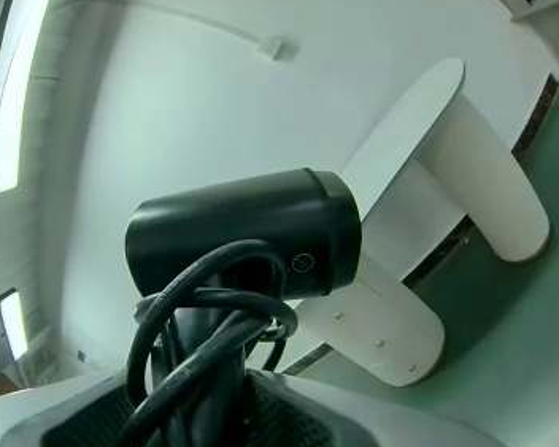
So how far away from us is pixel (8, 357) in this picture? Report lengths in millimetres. 1316 millimetres
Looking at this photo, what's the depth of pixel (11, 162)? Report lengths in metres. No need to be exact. 0.72 metres
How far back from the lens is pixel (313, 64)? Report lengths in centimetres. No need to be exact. 109 centimetres
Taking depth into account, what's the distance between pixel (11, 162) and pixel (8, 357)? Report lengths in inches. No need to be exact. 105 inches
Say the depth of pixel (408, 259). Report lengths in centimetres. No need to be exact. 136 centimetres
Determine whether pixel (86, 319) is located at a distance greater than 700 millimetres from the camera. yes
